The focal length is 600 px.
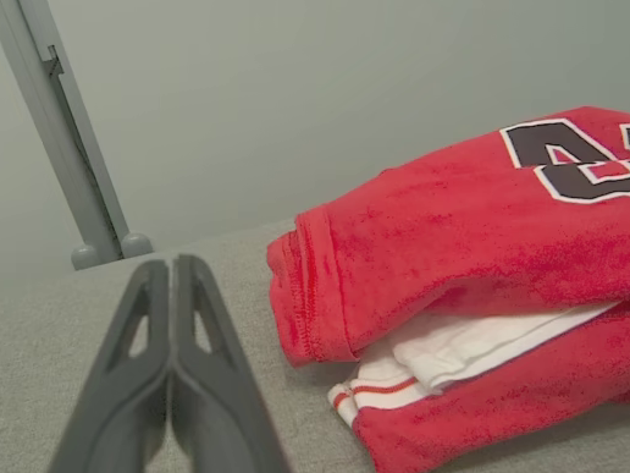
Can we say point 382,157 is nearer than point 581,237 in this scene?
No

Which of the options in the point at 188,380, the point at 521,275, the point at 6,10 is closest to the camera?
the point at 188,380

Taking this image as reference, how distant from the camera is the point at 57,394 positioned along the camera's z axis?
0.312 meters

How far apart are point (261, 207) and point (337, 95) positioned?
0.169 metres

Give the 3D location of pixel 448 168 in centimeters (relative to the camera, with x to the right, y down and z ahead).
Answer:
(7.0, -3.8, 35.5)

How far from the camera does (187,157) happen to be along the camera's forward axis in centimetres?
74.8

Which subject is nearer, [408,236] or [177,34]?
[408,236]

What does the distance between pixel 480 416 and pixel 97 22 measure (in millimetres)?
593

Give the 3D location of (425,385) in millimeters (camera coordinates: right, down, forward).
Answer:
(41, 58, 255)

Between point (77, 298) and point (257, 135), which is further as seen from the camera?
point (257, 135)

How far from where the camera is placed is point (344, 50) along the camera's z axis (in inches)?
28.29

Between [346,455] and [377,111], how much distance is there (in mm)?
560

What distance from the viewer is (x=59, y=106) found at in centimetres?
69.7

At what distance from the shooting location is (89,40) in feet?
2.159

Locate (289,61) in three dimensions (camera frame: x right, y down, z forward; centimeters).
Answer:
(-3.0, -20.4, 71.4)

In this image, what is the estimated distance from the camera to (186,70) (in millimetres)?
695

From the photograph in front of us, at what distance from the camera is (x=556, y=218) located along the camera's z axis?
0.275 meters

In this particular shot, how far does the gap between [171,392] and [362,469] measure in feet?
0.625

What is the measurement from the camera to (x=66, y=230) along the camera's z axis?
76.0cm

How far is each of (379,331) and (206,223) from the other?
54.8cm

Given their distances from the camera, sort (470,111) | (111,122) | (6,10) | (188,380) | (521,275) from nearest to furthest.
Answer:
(188,380), (521,275), (6,10), (111,122), (470,111)

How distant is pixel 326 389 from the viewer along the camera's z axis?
0.293 metres

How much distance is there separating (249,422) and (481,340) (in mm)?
202
